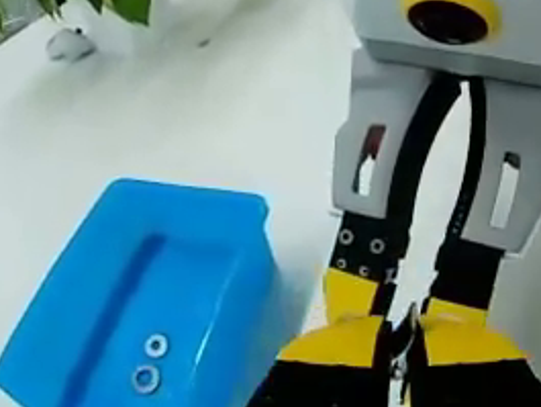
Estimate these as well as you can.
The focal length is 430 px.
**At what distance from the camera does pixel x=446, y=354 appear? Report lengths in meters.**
0.087

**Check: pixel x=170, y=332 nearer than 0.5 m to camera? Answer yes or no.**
Yes.

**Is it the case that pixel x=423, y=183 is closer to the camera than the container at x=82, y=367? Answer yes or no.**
No.

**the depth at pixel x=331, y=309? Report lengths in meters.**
0.155

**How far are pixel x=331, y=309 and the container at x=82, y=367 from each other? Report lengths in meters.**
0.186

